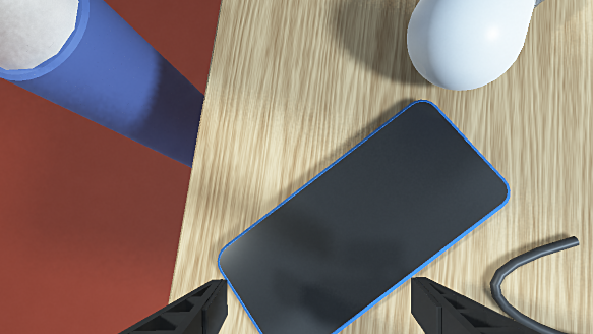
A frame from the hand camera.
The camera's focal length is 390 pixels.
Question: Determine the distance from the phone at (x=360, y=229) to the bulb at (x=469, y=34). [cm] Round it. Write numbers in words.
Answer: Eleven centimetres.

Question: I want to know how far the surface at (x=569, y=93) is from the camera. [cm] Round it. Write numbers in words.
Answer: Twenty-two centimetres.

Question: In this picture, how far from the camera is the bulb at (x=469, y=34)? [cm] Round it. Write numbers in words.
Answer: Eighteen centimetres.

